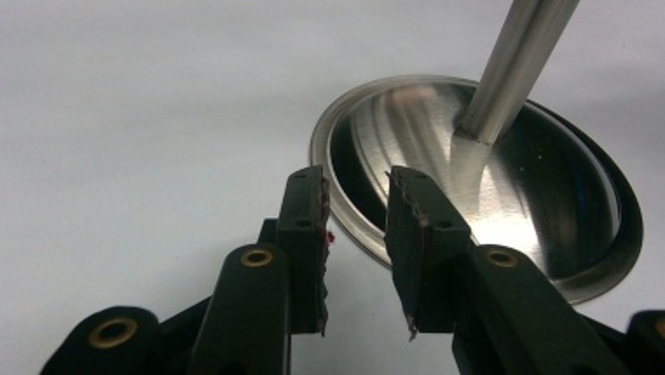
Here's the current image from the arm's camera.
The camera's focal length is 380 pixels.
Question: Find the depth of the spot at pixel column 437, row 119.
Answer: 7.4 inches.

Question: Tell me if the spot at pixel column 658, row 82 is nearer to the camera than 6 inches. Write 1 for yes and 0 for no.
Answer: 0

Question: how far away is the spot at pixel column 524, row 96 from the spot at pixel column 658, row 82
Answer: 6.9 inches.

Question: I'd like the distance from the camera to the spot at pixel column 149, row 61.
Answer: 8.3 inches.

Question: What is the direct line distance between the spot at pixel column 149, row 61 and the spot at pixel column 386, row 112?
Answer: 5.4 inches.

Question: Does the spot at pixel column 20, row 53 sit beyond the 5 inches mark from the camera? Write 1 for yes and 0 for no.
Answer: 1

